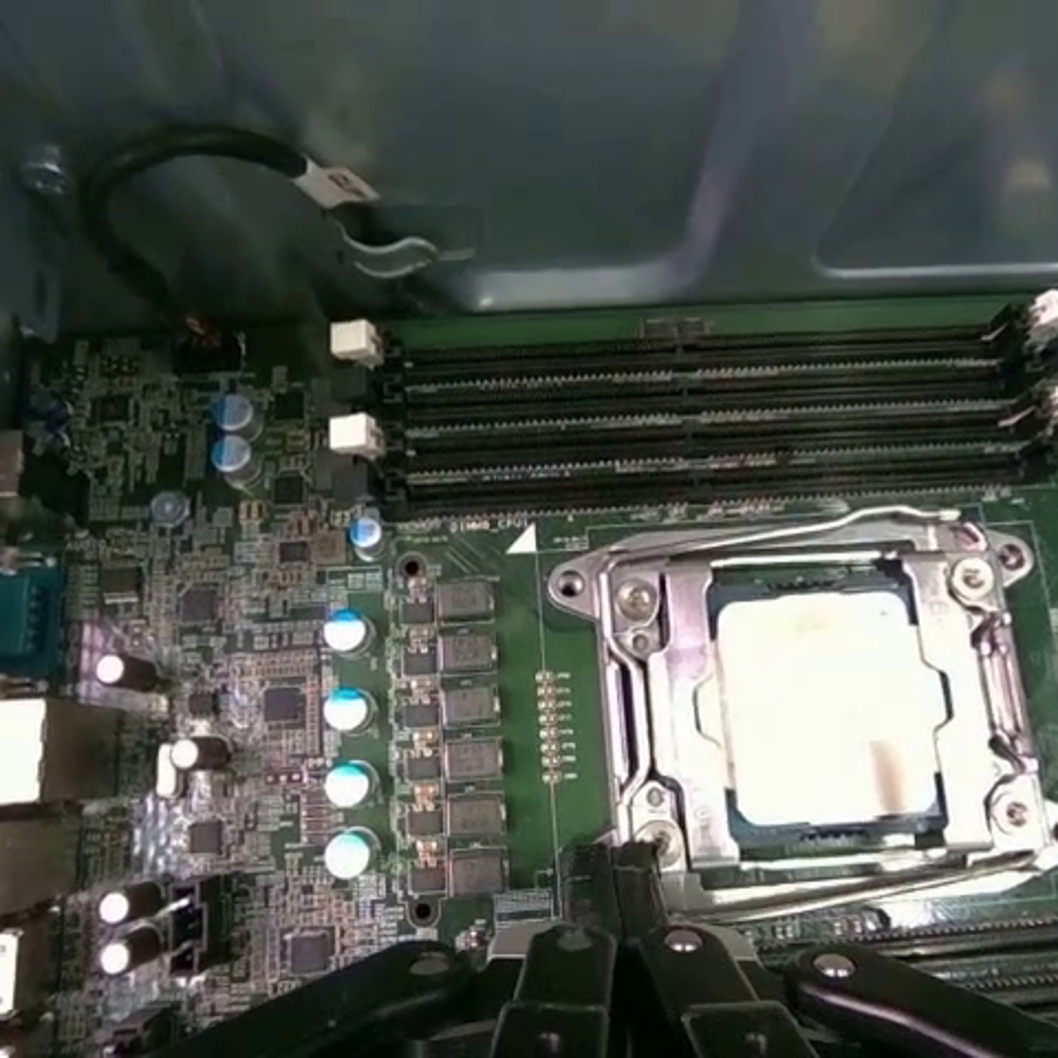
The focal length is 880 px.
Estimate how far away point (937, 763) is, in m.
0.169
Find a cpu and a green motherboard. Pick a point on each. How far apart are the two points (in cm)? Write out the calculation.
Cpu: pixel (832, 713), depth ≈ 16.9 cm
Green motherboard: pixel (256, 642), depth ≈ 17.7 cm
Offset in the image plane ≈ 11.5 cm
Depth offset = 17.7 − 16.9 = 0.8 cm
Total distance = √(offset in the image plane² + depth offset²) = √(11.5² + 0.8²) = 11.5 cm
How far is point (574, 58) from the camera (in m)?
0.132
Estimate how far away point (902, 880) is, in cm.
16.7
